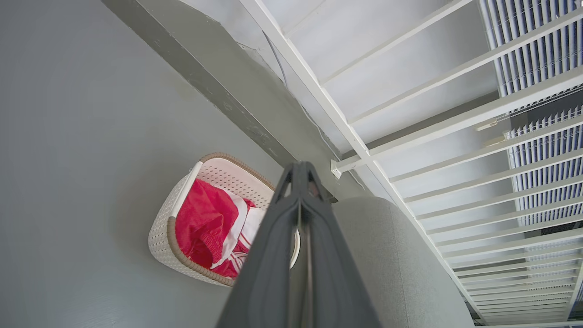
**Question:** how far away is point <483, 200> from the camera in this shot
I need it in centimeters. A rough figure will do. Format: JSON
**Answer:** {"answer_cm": 107}

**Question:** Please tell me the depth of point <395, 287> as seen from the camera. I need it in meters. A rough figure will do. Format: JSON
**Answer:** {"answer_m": 0.50}

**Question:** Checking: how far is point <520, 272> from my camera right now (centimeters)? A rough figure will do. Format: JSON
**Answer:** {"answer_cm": 126}

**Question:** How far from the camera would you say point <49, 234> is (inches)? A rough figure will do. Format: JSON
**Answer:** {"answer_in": 12}

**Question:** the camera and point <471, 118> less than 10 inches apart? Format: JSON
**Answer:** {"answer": false}

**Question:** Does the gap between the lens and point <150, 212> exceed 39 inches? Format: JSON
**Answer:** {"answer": false}

